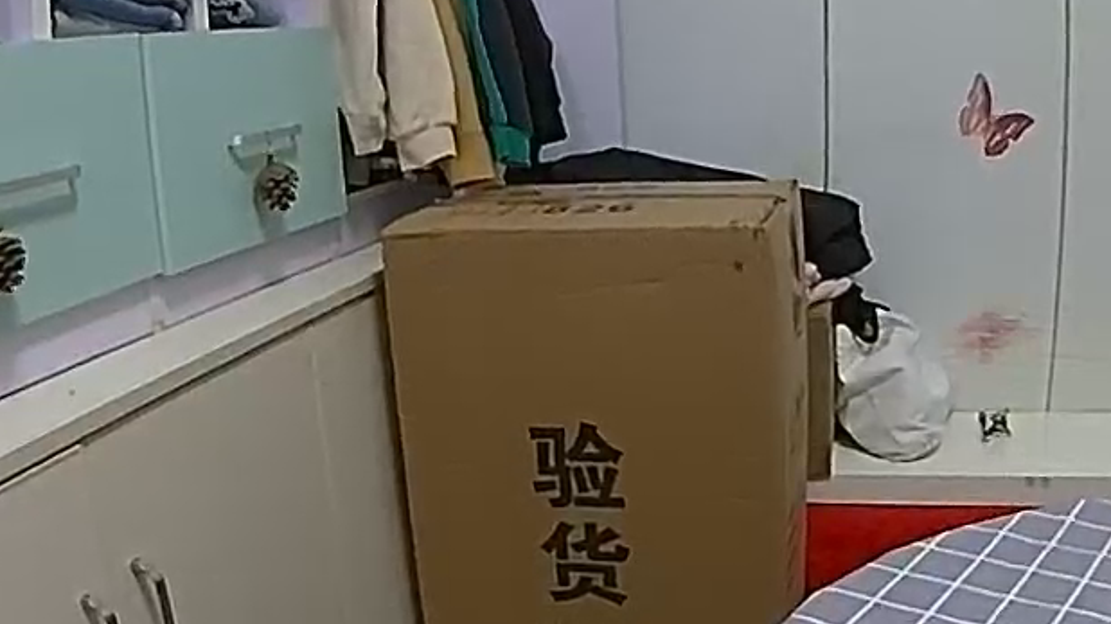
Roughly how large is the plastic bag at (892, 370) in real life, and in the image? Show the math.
True size: about 22.7 cm
Endpoints: (890, 311), (896, 459)
Size in pixels = sqrt((896 - 890)^2 + (459 - 311)^2) = 148 px
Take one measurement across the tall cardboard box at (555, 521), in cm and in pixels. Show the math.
True size: about 45.9 cm
Endpoints: (412, 530), (803, 507)
Size in pixels = sqrt((803 - 412)^2 + (530 - 507)^2) = 392 px
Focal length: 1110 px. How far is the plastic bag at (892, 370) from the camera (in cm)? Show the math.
Distance = focal length * true size / size in pixels = 1110 * 22.7 / 148 = 170.2 cm
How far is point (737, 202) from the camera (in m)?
1.22
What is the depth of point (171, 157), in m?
1.01
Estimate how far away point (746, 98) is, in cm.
175.9
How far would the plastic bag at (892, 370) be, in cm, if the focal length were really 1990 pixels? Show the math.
Distance = focal length * true size / size in pixels = 1990 * 22.7 / 148 = 305.2 cm
